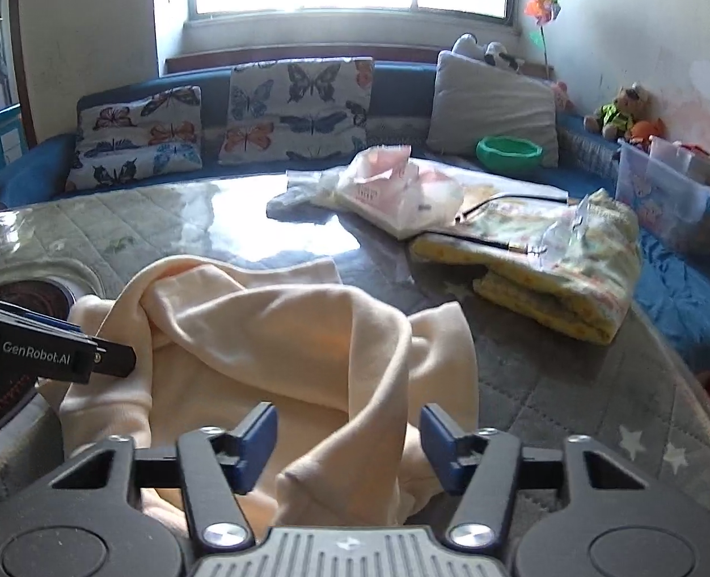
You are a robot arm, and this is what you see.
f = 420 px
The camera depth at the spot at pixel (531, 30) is 205.2cm.
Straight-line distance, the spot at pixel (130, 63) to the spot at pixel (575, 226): 205.5cm.
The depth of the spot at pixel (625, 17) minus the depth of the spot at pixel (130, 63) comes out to -31.4cm.
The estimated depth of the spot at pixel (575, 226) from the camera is 32.5cm.
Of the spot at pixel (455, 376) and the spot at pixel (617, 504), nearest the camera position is the spot at pixel (617, 504).
